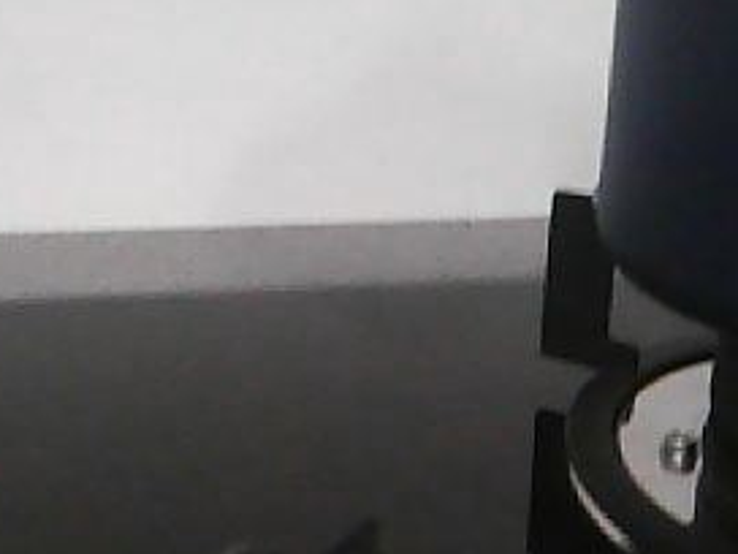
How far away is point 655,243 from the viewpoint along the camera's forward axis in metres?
0.29

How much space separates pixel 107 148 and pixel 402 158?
0.413 feet

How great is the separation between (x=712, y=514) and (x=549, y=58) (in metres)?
0.30

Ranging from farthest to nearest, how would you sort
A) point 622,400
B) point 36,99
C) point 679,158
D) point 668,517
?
point 36,99 > point 622,400 > point 668,517 > point 679,158

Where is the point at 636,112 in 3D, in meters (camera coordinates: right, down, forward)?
(0.057, -0.035, 0.291)

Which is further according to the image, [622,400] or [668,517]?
[622,400]

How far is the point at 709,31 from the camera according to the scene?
0.26m

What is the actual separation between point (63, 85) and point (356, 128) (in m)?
0.12

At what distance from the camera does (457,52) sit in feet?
1.85

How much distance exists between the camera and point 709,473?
1.060ft

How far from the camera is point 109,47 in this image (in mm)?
536

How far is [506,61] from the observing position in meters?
0.57

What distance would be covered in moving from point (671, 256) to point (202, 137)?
30.9 cm

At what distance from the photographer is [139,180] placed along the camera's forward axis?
558 mm

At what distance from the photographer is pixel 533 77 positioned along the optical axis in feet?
1.88

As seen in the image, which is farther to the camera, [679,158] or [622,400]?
[622,400]

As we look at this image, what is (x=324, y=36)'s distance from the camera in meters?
0.55

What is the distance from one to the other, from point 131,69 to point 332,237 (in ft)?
0.35

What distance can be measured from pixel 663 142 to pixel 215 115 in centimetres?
30.3

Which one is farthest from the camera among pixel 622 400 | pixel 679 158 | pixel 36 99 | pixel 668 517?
pixel 36 99

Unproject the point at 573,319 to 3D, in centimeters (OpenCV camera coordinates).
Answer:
(5.9, 1.2, 38.9)

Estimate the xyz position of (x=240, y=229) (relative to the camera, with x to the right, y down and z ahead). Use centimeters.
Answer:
(-5.4, -2.0, 56.0)
